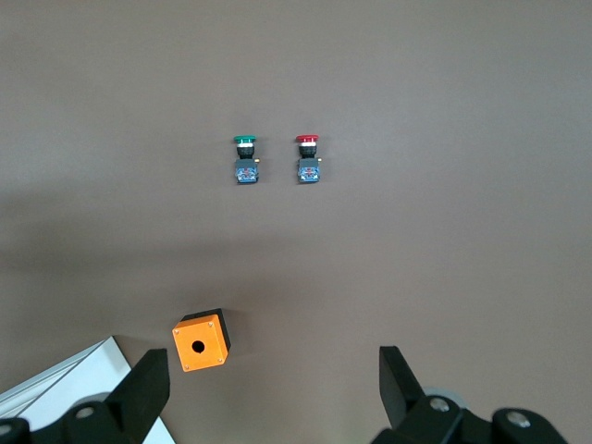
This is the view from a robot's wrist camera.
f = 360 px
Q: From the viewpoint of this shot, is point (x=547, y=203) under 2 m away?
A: Yep.
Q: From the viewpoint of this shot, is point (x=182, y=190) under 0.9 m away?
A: Yep.
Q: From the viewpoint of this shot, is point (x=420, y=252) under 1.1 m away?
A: Yep.
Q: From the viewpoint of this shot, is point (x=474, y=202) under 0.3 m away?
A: Nope.
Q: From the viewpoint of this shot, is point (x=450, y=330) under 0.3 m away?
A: Nope.
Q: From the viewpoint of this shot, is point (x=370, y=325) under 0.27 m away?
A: Nope.
